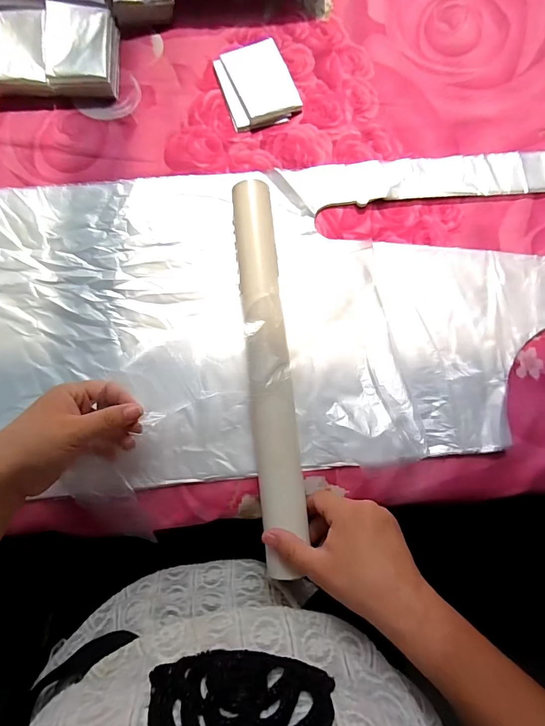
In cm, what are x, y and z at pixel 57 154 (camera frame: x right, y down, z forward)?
(-22.5, -21.8, 40.0)

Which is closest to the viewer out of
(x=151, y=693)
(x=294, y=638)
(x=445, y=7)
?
(x=151, y=693)

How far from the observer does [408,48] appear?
0.44m

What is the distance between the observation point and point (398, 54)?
435mm

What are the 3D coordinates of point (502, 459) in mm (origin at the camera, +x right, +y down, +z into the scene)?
(220, 92, 367)

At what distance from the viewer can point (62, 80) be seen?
1.287ft

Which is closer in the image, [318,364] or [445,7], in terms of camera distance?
[318,364]

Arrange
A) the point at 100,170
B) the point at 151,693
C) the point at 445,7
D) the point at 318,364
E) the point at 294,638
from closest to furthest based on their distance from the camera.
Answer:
the point at 151,693, the point at 294,638, the point at 318,364, the point at 100,170, the point at 445,7

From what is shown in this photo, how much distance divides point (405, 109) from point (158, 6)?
0.29m

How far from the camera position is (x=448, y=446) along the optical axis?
36.6 cm

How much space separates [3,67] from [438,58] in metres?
0.46

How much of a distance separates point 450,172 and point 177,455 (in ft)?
1.33

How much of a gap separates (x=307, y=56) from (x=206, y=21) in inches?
4.66

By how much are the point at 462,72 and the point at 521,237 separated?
0.20 m

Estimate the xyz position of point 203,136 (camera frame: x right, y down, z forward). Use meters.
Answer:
(-0.073, -0.242, 0.408)

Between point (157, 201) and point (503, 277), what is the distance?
36.3 cm

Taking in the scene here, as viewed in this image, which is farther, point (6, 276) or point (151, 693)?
point (6, 276)

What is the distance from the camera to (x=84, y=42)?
1.289 feet

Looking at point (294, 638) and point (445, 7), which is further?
point (445, 7)

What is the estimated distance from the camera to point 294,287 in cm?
37.0

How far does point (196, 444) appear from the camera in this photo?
1.183ft

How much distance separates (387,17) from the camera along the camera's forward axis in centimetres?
44.1

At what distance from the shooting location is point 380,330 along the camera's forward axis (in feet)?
1.25
